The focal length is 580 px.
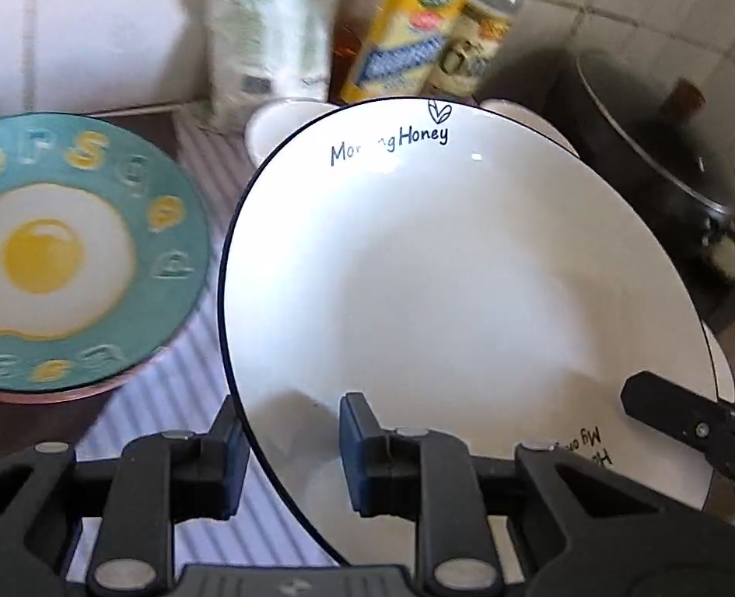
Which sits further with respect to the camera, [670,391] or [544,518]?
[670,391]

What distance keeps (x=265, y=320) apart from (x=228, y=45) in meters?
0.300

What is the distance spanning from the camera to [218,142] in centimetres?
42.7

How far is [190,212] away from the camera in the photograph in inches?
13.24

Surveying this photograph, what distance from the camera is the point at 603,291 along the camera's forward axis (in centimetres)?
22.8

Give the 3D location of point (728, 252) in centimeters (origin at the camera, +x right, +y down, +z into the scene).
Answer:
(49.8, -5.6, 68.5)

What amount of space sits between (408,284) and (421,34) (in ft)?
0.988

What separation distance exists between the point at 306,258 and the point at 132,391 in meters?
0.166

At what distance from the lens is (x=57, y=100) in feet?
1.233

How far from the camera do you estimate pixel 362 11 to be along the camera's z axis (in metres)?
0.432

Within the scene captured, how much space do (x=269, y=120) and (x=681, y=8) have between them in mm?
739

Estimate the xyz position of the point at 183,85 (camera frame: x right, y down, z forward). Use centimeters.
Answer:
(-14.6, -17.3, 43.5)

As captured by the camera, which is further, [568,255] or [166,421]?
[166,421]

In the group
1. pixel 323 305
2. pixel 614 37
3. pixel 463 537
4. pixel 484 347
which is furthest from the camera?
pixel 614 37

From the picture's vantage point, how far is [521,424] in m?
0.198

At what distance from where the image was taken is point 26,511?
0.066m

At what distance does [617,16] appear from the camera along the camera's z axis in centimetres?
66.5

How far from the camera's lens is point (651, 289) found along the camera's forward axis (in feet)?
0.738

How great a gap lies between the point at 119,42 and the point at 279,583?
41.1 cm

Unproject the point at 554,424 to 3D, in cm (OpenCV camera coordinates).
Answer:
(6.9, 4.5, 20.1)

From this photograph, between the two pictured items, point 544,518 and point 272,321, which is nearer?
point 544,518

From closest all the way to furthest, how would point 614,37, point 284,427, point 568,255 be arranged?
point 284,427
point 568,255
point 614,37

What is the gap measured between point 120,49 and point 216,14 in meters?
0.077
